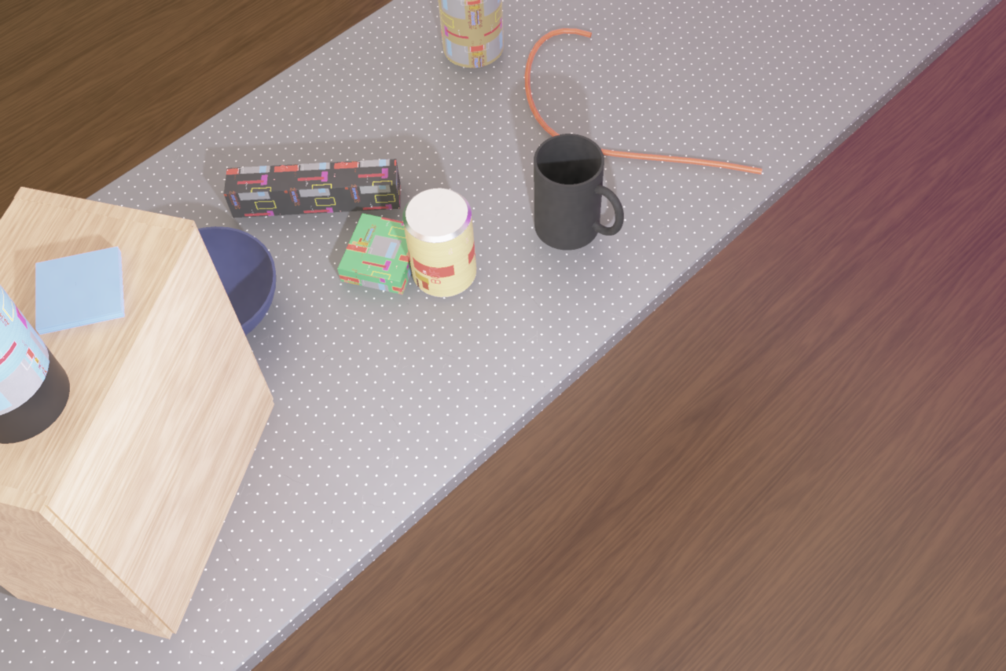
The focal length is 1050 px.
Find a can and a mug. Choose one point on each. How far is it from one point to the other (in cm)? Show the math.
Can: pixel (440, 242), depth ≈ 110.1 cm
Mug: pixel (571, 205), depth ≈ 115.2 cm
Difference across the image ≈ 14.9 cm
Depth difference = 115.2 - 110.1 = 5.1 cm
Total distance = √(difference across the image² + depth difference²) = √(14.9² + 5.1²) = 15.7 cm
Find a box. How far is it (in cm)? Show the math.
Location: (377, 255)
Opposite edges: (347, 246), (409, 259)
Size in pixels = √((409 - 347)² + (259 - 246)²) = 63 px
Real size ≈ 7.4 cm
Distance = focal length · real size / size in pixels = 1050 · 7.4 / 63 = 123.3 cm
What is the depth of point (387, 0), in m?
2.87
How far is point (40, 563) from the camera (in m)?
0.86
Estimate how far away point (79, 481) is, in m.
0.77
